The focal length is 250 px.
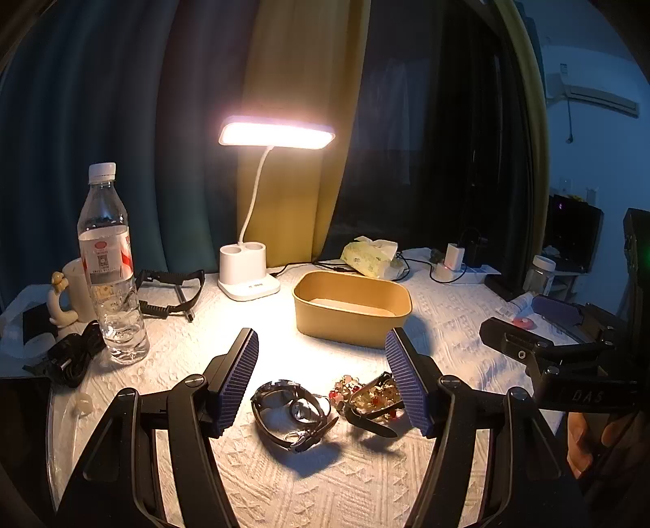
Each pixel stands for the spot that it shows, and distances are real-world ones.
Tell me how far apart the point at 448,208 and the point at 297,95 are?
0.906 meters

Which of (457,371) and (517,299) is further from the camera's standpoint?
(517,299)

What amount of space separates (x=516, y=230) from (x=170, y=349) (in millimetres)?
1185

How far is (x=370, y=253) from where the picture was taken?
0.515m

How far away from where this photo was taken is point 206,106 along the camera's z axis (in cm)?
36.4

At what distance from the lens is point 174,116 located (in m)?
0.328

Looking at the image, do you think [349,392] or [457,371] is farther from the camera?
[457,371]

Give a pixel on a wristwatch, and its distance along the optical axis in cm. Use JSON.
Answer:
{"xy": [295, 410], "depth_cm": 20.5}

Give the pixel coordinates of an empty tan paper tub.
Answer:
(352, 309)

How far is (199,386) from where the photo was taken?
7.0cm

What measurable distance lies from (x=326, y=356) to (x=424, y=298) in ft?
0.858

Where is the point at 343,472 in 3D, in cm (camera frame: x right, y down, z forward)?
(1.7, 16.6, 15.0)

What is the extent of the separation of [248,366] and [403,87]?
1.148 m

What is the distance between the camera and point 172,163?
0.364 m

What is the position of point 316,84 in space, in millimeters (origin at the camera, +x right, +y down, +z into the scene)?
(-12, -347, 389)

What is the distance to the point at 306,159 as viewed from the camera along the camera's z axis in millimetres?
460

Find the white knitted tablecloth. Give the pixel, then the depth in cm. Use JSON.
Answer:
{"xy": [325, 479], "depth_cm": 14.3}

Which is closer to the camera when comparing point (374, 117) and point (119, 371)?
point (119, 371)

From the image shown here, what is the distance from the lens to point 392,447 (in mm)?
174

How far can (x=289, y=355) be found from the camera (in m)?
0.288
